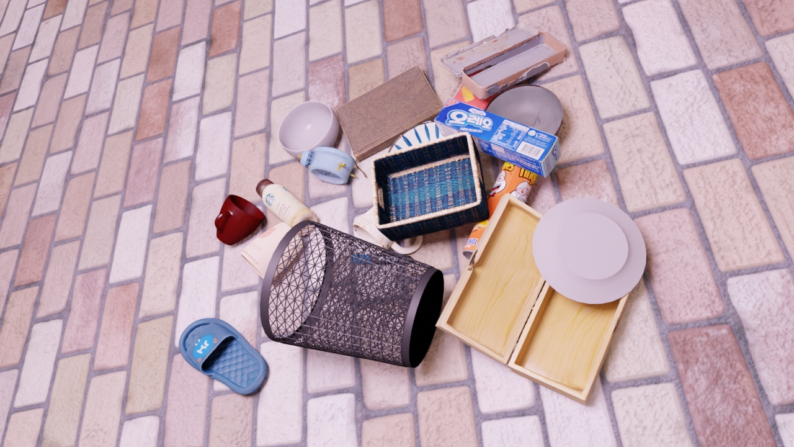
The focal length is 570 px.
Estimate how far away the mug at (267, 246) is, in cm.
113.5
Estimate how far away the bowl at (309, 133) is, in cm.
123.8
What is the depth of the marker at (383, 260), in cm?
107.3
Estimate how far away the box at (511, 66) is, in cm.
114.1
